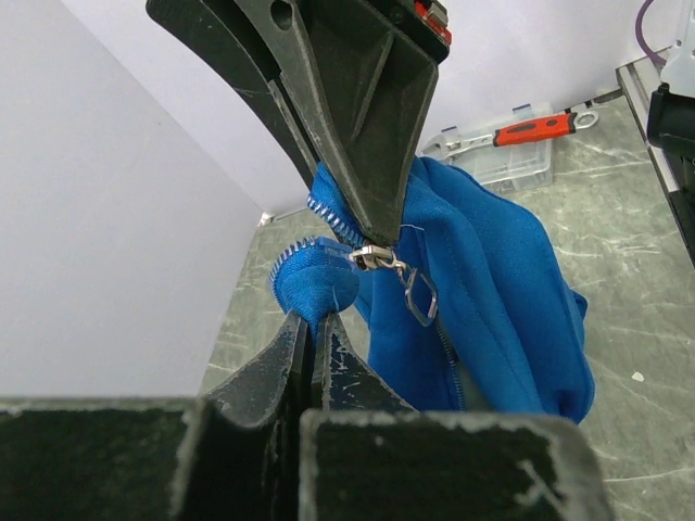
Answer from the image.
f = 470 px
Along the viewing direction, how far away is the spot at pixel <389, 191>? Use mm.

Around 162 millimetres.

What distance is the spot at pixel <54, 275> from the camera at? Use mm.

Around 637 millimetres.

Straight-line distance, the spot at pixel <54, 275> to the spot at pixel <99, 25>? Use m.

Around 0.43 metres.

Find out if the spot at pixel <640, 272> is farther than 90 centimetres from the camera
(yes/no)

No.

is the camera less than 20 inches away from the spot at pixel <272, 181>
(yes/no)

No.

